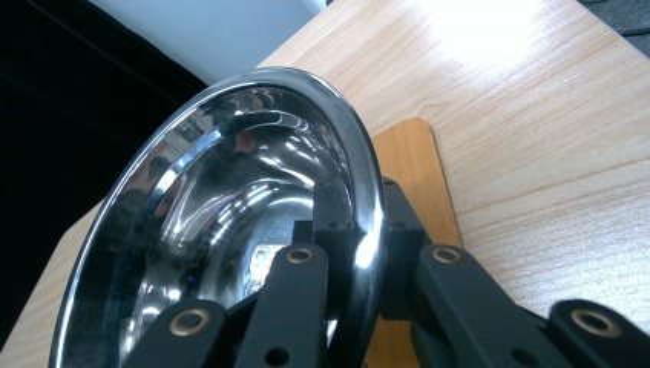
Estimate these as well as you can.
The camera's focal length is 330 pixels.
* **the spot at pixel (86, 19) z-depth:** 139.2cm
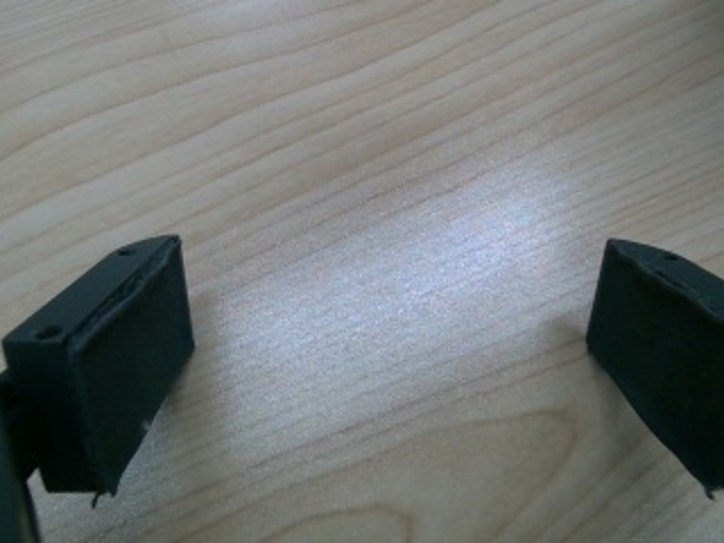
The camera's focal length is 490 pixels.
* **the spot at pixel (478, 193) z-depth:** 11.9cm
